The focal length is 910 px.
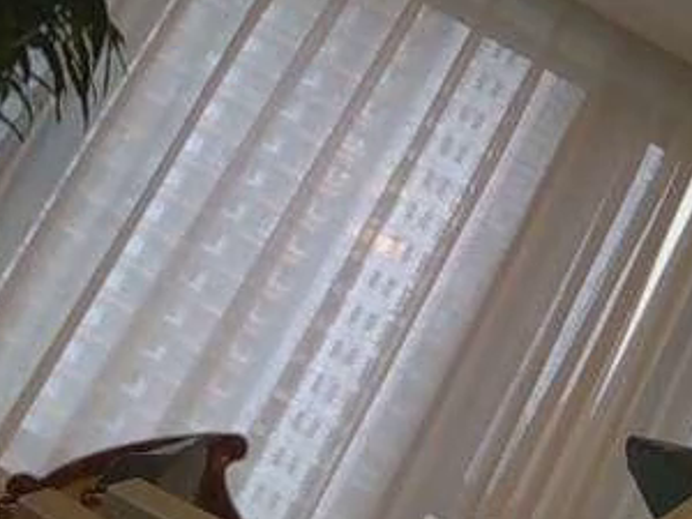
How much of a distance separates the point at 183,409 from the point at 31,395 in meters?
0.385

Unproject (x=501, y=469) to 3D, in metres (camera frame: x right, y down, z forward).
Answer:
(0.409, 0.551, 2.374)

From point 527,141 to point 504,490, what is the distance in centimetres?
93.8

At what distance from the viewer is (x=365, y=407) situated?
2.365 metres

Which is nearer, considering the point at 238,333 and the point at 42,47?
the point at 42,47

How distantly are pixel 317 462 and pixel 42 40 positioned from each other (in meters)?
1.214

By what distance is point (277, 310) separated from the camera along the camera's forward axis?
2.379 m

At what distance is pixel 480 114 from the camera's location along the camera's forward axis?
8.106 ft

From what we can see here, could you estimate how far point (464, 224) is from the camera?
7.995 ft

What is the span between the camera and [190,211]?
239.3cm

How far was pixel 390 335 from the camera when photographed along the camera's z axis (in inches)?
94.09

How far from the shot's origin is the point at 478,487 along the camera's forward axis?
236.3cm

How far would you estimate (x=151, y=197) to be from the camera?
2.391 m

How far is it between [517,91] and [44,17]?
1279 millimetres

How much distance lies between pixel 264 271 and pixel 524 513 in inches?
36.65

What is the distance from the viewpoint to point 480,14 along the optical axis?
249.6 centimetres

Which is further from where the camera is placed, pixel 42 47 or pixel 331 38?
pixel 331 38

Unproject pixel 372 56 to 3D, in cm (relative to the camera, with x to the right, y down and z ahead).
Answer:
(7.2, -55.6, 246.5)

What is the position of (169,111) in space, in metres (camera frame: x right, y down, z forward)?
(-0.470, -0.395, 2.420)

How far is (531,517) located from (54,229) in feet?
4.764

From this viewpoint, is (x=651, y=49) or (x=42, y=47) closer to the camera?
(x=42, y=47)
